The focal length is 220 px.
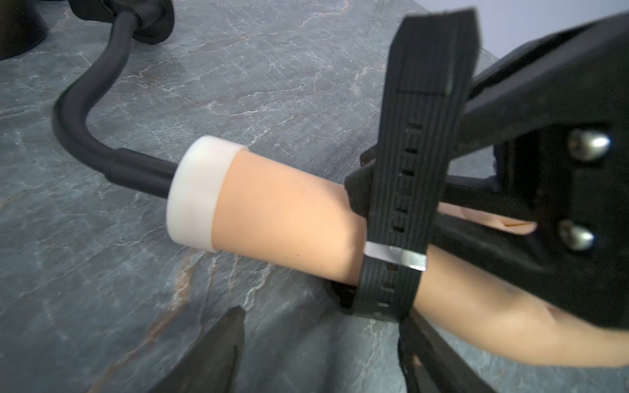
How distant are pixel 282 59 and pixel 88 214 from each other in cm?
22.4

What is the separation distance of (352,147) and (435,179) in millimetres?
139

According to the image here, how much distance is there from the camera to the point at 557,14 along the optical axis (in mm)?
373

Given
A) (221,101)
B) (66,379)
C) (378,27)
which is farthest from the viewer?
(378,27)

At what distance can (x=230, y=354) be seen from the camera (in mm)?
86

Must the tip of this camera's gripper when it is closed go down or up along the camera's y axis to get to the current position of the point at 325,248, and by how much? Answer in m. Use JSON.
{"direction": "up", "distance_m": 0.029}

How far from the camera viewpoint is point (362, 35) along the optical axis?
0.34 m

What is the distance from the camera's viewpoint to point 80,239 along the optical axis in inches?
4.68

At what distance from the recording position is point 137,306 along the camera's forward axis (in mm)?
109

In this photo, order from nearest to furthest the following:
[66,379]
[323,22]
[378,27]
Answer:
[66,379]
[323,22]
[378,27]

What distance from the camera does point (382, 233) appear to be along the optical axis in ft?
0.27

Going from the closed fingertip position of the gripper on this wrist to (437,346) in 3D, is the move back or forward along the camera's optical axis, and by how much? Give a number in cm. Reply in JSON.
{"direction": "back", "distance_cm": 2.8}

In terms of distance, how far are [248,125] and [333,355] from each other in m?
0.17

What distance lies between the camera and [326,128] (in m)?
0.21

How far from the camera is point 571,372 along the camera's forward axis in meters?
0.14

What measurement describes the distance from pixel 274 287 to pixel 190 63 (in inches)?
8.56

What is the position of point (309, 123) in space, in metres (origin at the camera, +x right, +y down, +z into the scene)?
(-0.007, -0.061, 0.208)

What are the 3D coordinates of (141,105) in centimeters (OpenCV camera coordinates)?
(-14.1, -6.6, 17.6)

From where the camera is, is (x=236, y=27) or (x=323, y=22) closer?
(x=236, y=27)

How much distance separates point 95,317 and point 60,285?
0.079 feet

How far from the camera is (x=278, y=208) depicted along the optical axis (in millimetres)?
86

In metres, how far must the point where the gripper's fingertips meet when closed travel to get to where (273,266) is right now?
0.05

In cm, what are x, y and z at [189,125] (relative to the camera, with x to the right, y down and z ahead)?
(-10.2, -5.1, 17.6)

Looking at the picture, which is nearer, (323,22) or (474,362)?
(474,362)

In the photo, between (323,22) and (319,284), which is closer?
(319,284)

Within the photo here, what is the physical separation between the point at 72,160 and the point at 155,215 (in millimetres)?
67

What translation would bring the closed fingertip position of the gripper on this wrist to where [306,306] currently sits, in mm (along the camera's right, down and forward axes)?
(-6, 10, 30)
